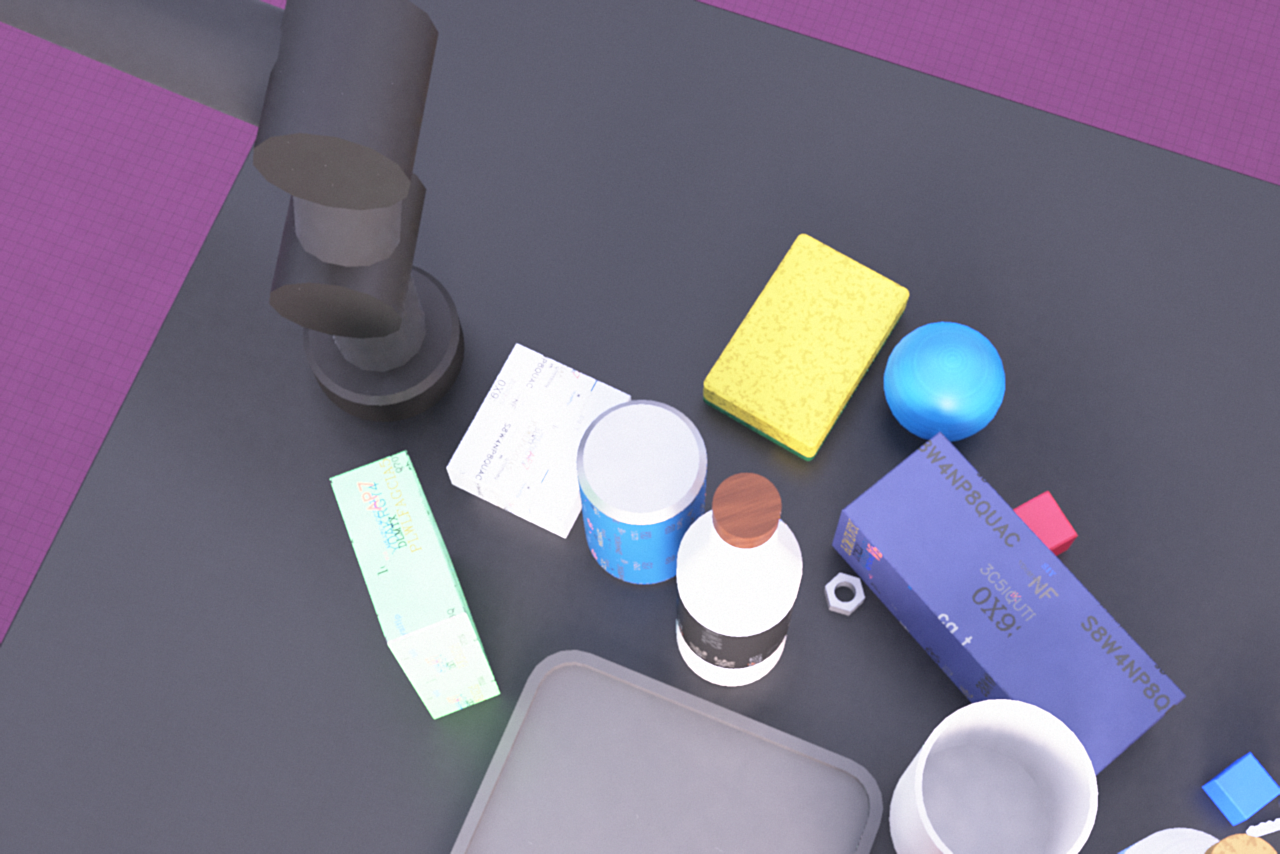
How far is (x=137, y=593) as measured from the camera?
1.037 metres

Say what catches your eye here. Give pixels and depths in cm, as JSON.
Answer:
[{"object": "nut", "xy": [849, 583], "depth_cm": 102.4}]

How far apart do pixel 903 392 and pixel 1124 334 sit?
0.156 metres

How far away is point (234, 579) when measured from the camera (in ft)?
3.407

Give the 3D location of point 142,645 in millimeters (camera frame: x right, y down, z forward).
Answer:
(-275, 121, 1026)

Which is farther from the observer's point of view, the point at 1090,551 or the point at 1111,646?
the point at 1090,551

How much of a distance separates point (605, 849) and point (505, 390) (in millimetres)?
258

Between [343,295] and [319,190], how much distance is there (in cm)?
11.5

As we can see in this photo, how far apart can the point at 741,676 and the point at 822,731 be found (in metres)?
0.055

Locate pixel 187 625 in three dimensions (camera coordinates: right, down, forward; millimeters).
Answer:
(-251, 110, 1030)

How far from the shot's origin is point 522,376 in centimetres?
104.5

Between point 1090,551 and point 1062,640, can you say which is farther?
point 1090,551

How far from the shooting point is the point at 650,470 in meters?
0.928

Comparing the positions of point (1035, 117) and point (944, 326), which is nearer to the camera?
point (944, 326)

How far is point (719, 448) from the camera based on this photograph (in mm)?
1060

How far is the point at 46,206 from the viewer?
2016 millimetres

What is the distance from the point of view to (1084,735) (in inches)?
36.77

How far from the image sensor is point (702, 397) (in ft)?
3.514
